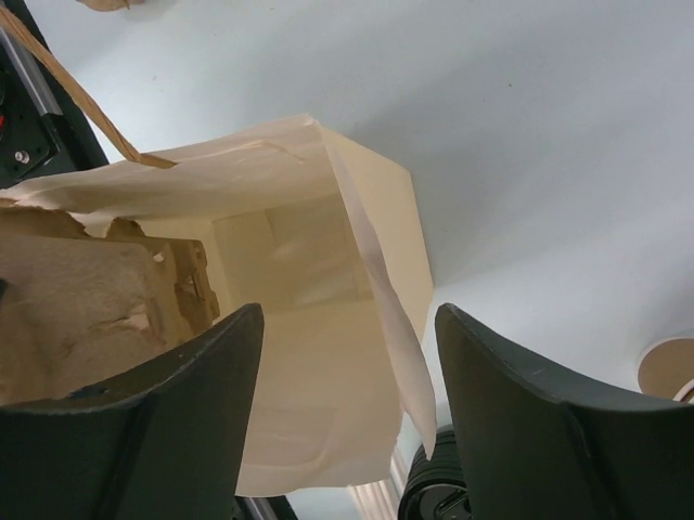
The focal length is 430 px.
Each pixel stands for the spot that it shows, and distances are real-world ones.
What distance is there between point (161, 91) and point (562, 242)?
1.343ft

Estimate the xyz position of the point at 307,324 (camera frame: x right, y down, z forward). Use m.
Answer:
(-0.043, 0.059, 0.407)

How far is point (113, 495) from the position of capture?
0.204ft

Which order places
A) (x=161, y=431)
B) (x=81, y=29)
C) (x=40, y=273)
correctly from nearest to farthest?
(x=161, y=431) < (x=40, y=273) < (x=81, y=29)

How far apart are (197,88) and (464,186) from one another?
0.28 meters

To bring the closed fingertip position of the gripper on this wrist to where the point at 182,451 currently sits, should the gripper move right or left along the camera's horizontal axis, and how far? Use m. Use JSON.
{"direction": "left", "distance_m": 0.031}

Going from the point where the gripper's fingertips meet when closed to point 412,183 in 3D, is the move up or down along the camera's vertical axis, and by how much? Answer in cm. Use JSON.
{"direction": "up", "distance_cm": 8.8}

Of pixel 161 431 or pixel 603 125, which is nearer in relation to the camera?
pixel 161 431

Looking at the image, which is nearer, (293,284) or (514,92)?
(514,92)

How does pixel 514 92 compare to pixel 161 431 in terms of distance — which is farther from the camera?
pixel 514 92

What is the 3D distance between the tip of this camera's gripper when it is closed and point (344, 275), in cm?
23.5

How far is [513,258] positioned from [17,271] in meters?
0.34

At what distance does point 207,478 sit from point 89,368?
0.09 m

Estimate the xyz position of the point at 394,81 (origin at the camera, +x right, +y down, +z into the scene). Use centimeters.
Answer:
(3.7, -15.8, 36.9)

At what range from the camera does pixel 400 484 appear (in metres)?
0.43

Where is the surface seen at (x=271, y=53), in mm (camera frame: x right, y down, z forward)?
(-75, -195, 392)

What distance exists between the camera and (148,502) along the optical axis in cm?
7.1

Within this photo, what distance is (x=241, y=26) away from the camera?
0.40 m

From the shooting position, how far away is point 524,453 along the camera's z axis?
0.244 feet

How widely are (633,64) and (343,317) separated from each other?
31.3cm

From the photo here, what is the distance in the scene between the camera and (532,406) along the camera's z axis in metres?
0.07

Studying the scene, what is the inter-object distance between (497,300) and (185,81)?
367 mm

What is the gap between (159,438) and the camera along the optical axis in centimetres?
7.1

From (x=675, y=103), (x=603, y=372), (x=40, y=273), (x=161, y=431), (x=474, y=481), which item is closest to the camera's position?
(x=161, y=431)

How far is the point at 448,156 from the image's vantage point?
0.37m

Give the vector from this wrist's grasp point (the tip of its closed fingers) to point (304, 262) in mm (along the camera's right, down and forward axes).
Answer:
(-42, -17, 239)

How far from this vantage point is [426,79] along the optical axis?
36.2 cm
